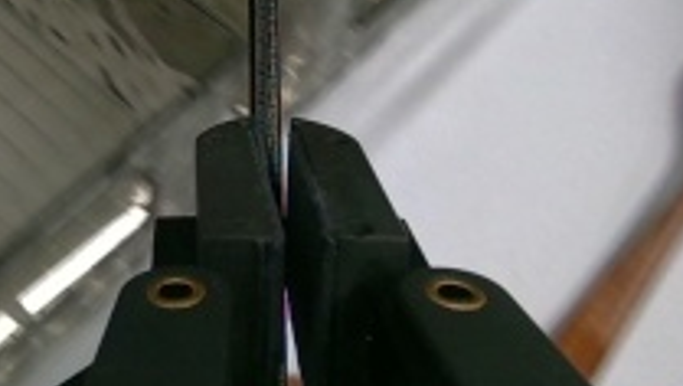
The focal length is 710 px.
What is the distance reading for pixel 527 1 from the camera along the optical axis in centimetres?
31.1

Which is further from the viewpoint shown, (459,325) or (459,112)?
(459,112)

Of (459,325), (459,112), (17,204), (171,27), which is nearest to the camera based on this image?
(459,325)

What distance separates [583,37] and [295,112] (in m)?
0.129

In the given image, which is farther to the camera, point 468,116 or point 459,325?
point 468,116

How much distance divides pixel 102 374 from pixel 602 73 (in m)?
0.278

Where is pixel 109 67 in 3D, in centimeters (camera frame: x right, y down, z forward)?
(-7.9, -4.3, 23.0)

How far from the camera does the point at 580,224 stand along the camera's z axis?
0.265m

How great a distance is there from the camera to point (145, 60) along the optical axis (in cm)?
21.1

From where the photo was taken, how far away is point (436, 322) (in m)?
0.070

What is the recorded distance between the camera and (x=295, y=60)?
215mm

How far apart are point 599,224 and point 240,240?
214 millimetres

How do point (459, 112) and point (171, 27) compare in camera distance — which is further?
point (459, 112)

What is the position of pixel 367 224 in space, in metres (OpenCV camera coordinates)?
(0.002, 0.003, 0.080)

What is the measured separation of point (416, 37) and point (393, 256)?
0.221m

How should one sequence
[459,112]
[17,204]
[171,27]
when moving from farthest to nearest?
[459,112] → [17,204] → [171,27]

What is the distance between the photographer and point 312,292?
0.270ft

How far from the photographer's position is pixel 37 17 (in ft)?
0.783

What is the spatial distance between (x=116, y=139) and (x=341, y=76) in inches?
3.49

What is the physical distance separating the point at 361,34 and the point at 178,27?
0.084m

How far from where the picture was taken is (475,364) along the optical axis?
6.5 cm

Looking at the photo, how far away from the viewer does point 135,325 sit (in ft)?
0.214

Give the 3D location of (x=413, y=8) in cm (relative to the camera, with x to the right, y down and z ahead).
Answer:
(2.8, -7.6, 29.6)
